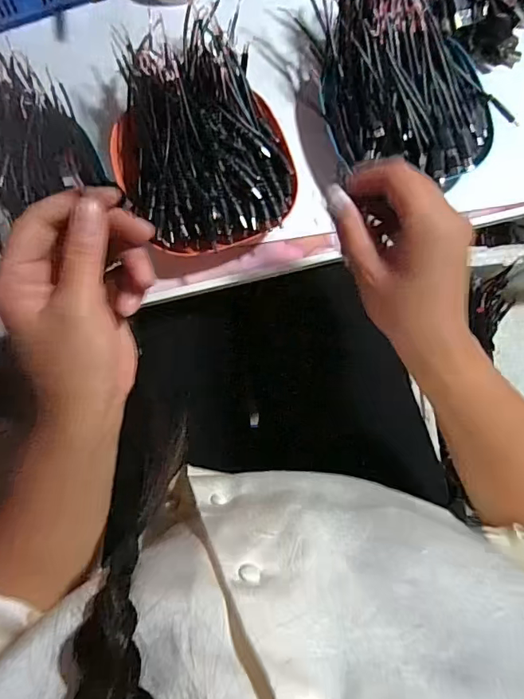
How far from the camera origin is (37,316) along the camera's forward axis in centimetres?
25.5

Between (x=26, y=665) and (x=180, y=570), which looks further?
(x=180, y=570)

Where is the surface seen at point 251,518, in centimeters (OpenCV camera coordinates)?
(-0.7, 10.1, 30.1)

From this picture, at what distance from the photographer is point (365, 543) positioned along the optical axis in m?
0.287

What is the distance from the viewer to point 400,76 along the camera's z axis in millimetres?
393

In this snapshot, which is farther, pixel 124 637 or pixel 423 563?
pixel 423 563

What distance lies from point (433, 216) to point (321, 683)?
0.796ft

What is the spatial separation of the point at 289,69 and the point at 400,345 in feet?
0.920

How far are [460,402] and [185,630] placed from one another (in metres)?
0.203

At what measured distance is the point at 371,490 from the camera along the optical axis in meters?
0.350

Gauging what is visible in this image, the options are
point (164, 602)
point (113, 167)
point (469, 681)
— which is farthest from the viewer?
point (113, 167)

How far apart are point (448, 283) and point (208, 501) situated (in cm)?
20.5

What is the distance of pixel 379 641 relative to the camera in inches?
9.31

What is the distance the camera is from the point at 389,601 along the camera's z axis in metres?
0.255

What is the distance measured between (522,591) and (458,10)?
43.4 centimetres

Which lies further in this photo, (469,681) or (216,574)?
(216,574)

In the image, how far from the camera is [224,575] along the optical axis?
0.851 ft

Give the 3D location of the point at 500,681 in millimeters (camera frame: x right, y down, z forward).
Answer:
(99, 138, 218)

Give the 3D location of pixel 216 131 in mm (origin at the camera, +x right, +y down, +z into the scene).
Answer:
(-34, -163, 361)

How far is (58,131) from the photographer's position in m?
0.366

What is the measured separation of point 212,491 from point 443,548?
5.68 inches

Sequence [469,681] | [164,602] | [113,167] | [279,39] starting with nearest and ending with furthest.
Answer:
[469,681]
[164,602]
[113,167]
[279,39]

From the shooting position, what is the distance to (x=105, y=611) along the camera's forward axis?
24.6cm
